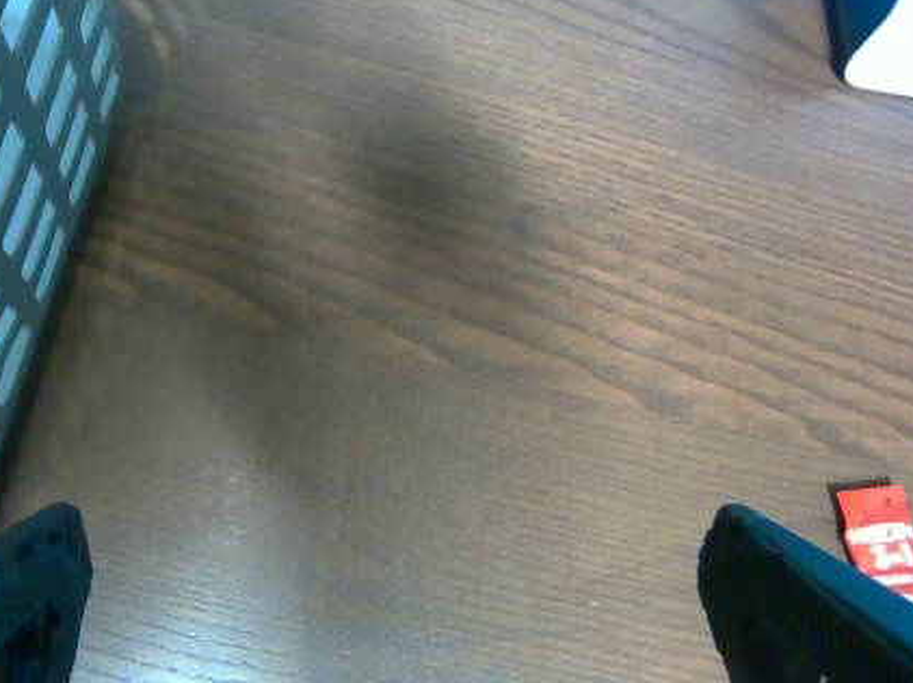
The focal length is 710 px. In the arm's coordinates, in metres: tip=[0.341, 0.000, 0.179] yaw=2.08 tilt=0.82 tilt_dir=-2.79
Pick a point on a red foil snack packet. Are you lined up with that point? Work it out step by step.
Red foil snack packet: pixel (877, 521)
Spot straight below the gripper: (306, 550)
Gap right in the image ≈ 0.247 m
Gap up in the image ≈ 0.012 m
Image right, in the arm's axes = (cos(yaw), sin(yaw)) = (cos(2.08), sin(2.08)) = (-0.487, 0.873)
Image up, in the arm's axes = (-sin(yaw), cos(yaw)) = (-0.873, -0.487)
Move = gap right * image right + gap up * image up = 0.247 * (-0.487, 0.873) + 0.012 * (-0.873, -0.487) = (-0.131, 0.210) m
Target = tip + move = (0.341, 0.000) + (-0.131, 0.210) = (0.210, 0.210) m
Length of the move = sqrt((-0.131)^2 + 0.210^2) = 0.248 m
Lined up (within 0.02 m)? 0.248 >= 0.02, so no
